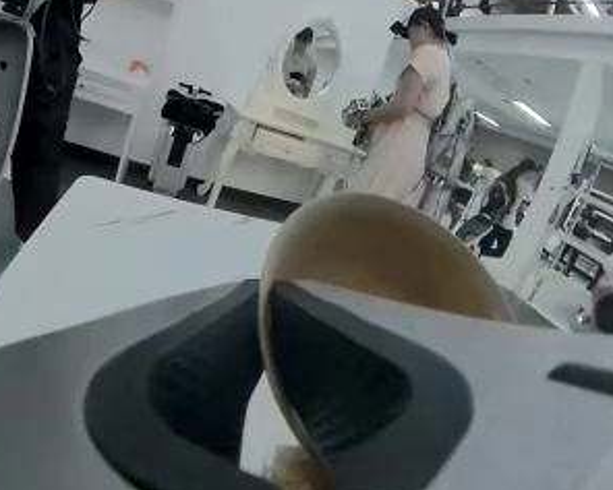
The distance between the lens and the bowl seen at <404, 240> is 0.15 m.
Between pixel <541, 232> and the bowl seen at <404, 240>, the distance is 3.45 m.
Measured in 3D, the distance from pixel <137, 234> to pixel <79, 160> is 1.98 m.
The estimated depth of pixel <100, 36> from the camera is 1.35 m.
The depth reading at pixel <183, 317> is 0.09 m.
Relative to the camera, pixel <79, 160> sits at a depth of 1.78 m.
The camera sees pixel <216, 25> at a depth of 1.62 m.
